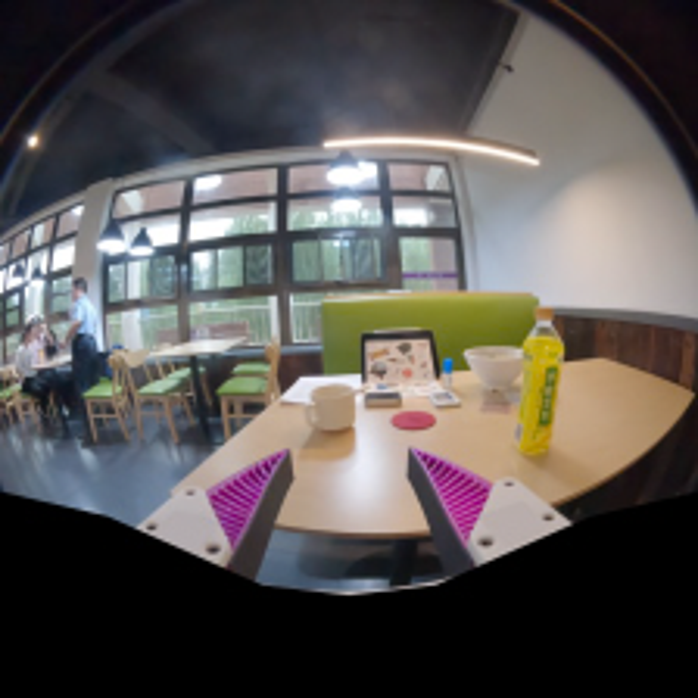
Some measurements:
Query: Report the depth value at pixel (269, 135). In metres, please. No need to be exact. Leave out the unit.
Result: 2.32
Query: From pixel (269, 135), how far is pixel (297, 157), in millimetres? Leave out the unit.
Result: 532
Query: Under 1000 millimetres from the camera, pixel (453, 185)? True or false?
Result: false
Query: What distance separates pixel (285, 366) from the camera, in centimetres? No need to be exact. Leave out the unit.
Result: 310
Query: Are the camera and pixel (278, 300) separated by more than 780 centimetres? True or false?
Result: false
